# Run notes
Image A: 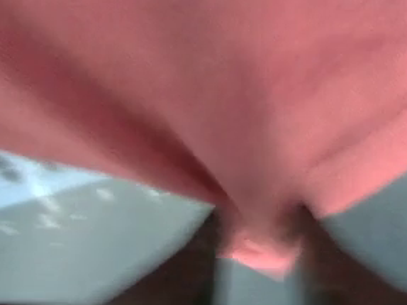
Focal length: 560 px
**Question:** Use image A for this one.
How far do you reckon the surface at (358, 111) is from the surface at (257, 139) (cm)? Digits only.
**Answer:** 2.3

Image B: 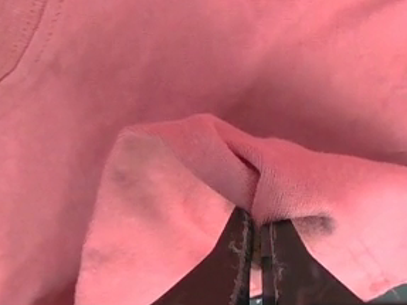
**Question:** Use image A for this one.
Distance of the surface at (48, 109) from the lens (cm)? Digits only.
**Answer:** 11.7

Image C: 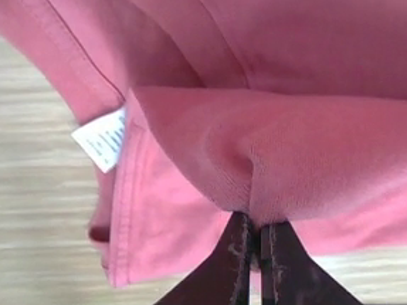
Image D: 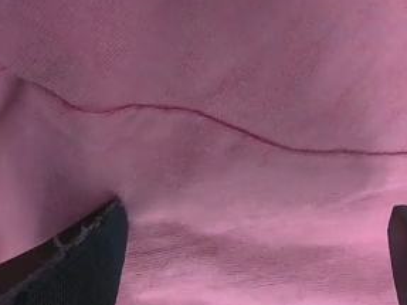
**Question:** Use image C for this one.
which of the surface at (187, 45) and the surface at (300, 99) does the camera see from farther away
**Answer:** surface at (187, 45)

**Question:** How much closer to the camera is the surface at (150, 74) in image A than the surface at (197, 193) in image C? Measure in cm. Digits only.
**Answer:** 17.4

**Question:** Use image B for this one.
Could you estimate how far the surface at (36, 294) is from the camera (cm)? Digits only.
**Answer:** 23.4

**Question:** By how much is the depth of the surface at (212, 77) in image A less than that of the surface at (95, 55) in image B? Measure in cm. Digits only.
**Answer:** 7.5

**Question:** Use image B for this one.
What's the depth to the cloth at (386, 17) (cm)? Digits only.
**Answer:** 20.0

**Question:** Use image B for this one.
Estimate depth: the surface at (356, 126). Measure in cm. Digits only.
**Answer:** 22.2

